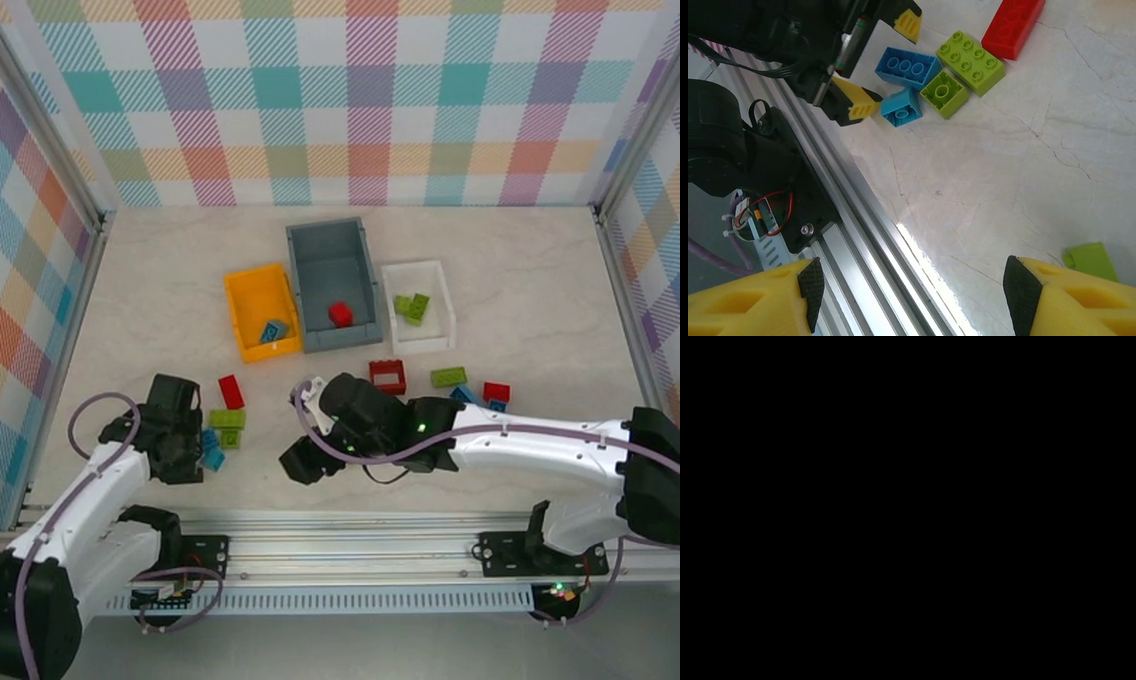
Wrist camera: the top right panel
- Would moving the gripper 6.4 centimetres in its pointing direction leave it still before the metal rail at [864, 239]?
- yes
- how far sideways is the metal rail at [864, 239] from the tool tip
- left 4.7 centimetres
